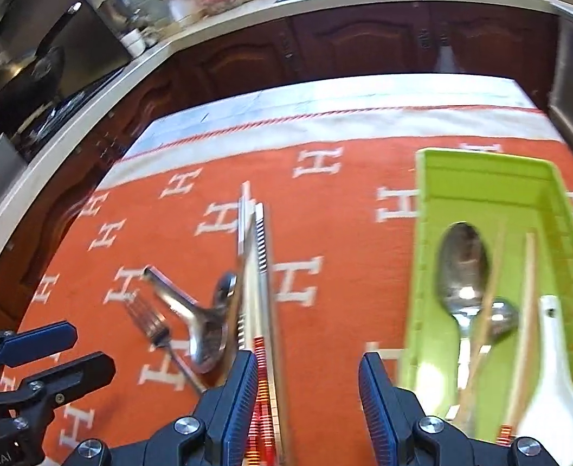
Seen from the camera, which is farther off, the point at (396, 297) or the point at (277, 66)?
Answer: The point at (277, 66)
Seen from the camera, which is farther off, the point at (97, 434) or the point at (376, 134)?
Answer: The point at (376, 134)
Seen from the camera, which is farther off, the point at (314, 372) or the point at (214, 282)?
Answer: The point at (214, 282)
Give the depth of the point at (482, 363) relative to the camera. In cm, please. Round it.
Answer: Approx. 16 centimetres
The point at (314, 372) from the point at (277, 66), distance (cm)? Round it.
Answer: Approx. 86 centimetres
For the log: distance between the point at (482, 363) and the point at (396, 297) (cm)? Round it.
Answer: Approx. 7 centimetres
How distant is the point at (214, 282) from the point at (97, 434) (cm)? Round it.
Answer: Approx. 17 centimetres
